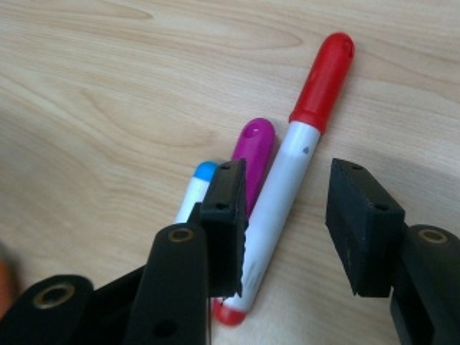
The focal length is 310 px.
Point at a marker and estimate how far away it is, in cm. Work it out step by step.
Position in the image: (319, 94)
Edge pixels: (224, 322), (344, 34)
Apparent size = sqrt((344 - 224)^2 + (322 - 34)^2) = 312 px
True size: about 13.4 cm
Distance from the camera = focal length * true size / apparent size = 310 * 13.4 / 312 = 13.3 cm
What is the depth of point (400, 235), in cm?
7.3
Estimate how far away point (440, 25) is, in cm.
14.2
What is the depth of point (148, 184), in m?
0.166
